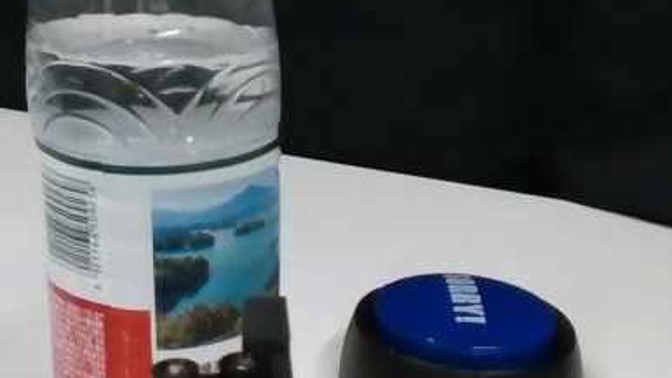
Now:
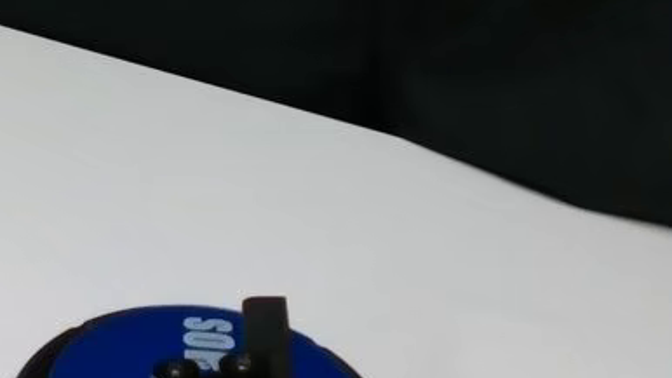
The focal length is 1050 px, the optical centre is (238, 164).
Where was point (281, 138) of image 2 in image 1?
[474, 206]
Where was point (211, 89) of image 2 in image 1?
[418, 179]
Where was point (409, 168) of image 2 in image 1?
[571, 218]
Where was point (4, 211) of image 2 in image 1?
[302, 255]
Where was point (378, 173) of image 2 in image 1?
[548, 222]
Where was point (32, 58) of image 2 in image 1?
[289, 169]
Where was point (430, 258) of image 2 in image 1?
[591, 268]
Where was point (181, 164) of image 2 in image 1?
[409, 225]
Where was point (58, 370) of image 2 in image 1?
[379, 300]
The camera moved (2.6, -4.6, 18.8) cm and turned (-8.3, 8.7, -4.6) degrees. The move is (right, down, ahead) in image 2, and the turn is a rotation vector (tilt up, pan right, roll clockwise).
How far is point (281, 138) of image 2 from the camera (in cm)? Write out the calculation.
In image 1: (474, 206)
Lens distortion: small
Without the rotation = (474, 206) rotated by (8.3, -8.7, 4.6) degrees = (313, 66)
Disparity in y = 66 - 138 = -72 px
Pixels from centre = 66 - 164 = -98 px
Depth = (focal length * move down - pixels from centre * move ahead) / disparity = (1050 * (-4.6) - (-98) * 18.8) / (-72) = (-4830 - (-1842.4)) / (-72) = -2987.6 / (-72) = 41.5 cm
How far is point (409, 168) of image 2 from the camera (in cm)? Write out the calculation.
In image 1: (571, 218)
Lens distortion: small
Without the rotation = (571, 218) rotated by (8.3, -8.7, 4.6) degrees = (403, 86)
Disparity in y = 86 - 168 = -82 px
Pixels from centre = 86 - 164 = -78 px
Depth = (focal length * move down - pixels from centre * move ahead) / disparity = (1050 * (-4.6) - (-78) * 18.8) / (-82) = (-4830 - (-1466.4)) / (-82) = -3363.6 / (-82) = 41.0 cm
